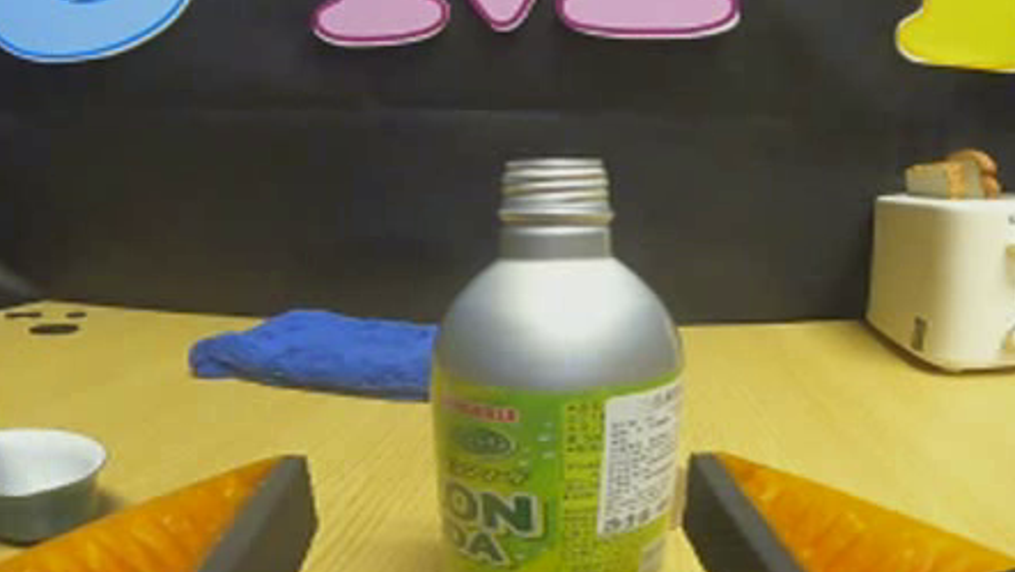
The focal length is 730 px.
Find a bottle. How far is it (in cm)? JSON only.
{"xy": [556, 359], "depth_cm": 16.8}
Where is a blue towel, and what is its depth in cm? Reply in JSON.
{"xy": [313, 352], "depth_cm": 54.5}
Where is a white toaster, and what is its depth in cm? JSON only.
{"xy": [977, 260], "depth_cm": 47.5}
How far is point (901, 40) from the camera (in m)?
0.606
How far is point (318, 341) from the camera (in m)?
0.584
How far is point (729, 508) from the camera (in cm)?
12.8
